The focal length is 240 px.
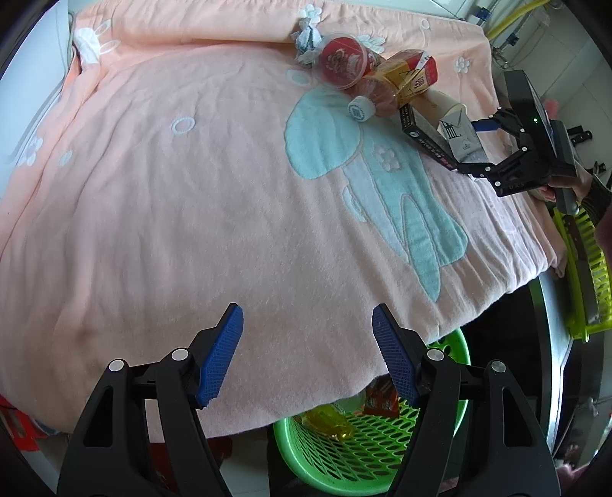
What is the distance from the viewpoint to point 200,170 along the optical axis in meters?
0.174

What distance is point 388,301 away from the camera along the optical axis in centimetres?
16.7

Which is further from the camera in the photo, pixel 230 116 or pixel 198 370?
pixel 230 116

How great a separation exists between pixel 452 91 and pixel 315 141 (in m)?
0.449

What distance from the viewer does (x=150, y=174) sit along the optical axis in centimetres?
16.0

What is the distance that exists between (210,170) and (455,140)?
0.936 ft

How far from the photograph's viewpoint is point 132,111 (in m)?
0.178

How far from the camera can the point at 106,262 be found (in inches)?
4.88

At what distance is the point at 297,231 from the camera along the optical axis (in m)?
0.176

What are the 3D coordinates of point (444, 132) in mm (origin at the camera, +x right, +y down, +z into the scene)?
(176, -148, 242)

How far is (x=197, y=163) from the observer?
0.176 m

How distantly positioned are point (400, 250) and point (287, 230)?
10.2 cm

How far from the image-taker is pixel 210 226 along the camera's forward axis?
0.521 feet

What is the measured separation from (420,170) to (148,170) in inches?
11.53

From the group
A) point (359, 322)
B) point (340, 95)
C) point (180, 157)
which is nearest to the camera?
point (359, 322)

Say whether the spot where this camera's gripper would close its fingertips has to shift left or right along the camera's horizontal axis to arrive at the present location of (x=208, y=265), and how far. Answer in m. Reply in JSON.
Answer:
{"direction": "left", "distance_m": 0.066}

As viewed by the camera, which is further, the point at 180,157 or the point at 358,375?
the point at 180,157

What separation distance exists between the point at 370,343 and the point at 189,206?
16.3 cm

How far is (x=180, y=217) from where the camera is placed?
155 mm

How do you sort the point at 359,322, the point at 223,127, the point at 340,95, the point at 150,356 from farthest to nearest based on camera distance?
1. the point at 340,95
2. the point at 223,127
3. the point at 359,322
4. the point at 150,356

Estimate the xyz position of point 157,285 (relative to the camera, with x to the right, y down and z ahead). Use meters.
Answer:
(-0.099, 0.026, 0.132)

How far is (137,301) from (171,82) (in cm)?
27.2

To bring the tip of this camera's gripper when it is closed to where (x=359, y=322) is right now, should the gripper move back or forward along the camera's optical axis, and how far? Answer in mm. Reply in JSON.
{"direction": "forward", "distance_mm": 22}

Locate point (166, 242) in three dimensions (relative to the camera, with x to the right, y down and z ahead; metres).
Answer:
(-0.099, -0.003, 0.145)

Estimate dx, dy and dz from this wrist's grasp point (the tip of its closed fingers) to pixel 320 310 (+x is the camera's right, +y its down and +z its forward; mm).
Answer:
(8, 7, 22)

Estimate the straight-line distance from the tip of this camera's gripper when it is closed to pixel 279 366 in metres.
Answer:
0.040

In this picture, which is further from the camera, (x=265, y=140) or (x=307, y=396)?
(x=265, y=140)
